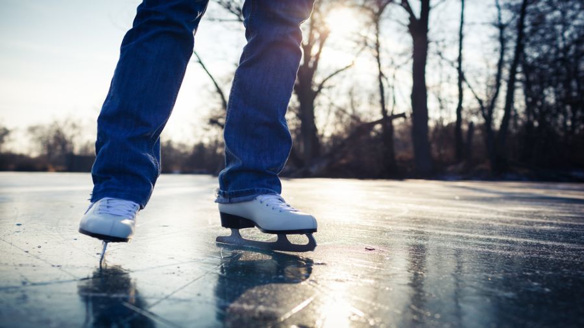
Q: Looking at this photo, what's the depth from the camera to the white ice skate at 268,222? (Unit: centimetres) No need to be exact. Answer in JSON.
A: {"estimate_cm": 149}
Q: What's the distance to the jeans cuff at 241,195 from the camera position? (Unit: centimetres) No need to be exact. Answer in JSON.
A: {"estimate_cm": 159}
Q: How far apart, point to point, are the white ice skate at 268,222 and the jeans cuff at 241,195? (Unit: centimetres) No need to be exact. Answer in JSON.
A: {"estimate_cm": 15}
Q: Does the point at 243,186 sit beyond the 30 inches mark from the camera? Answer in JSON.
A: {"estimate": true}
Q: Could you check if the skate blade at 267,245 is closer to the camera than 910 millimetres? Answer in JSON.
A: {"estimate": false}
